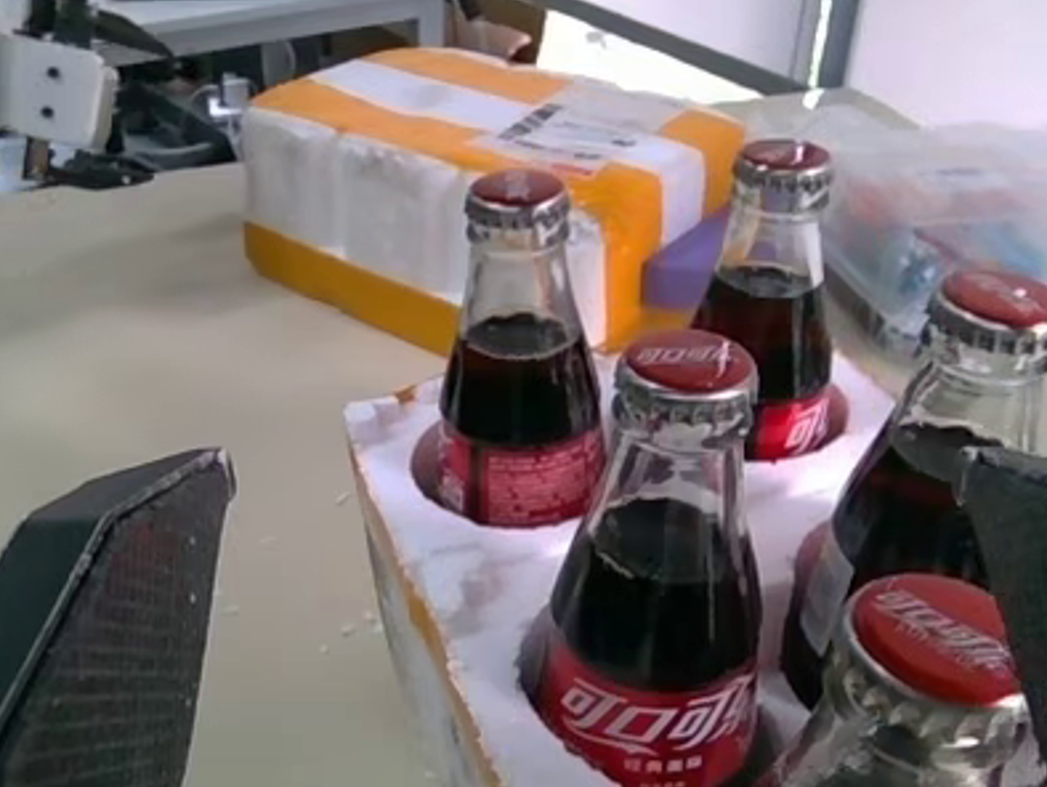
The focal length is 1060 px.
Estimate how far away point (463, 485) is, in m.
0.308
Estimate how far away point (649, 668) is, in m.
0.227
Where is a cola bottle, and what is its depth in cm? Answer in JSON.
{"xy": [644, 644], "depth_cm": 22.5}
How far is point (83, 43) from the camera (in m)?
0.491
